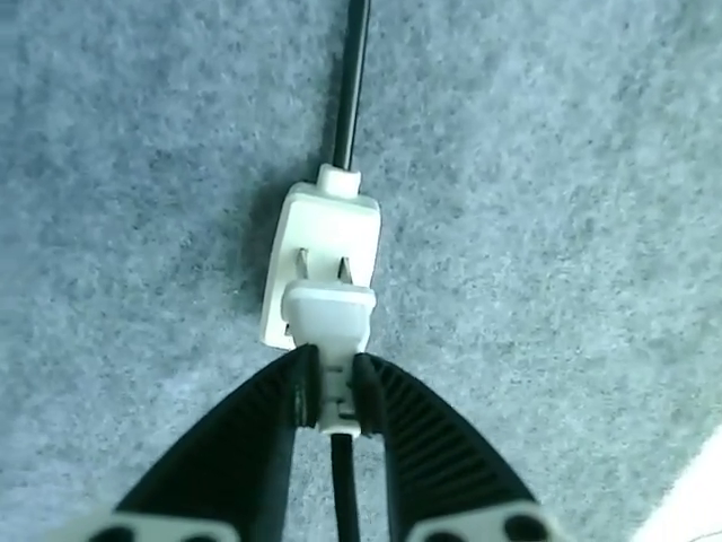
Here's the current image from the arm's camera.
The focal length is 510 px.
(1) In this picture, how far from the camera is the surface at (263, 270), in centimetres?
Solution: 16.4 centimetres
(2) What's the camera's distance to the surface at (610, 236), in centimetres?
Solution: 16.5 centimetres
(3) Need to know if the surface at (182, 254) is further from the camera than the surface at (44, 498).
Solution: no
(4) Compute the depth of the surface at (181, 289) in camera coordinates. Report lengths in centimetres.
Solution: 16.5 centimetres
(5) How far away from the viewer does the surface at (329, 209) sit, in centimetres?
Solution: 14.4 centimetres
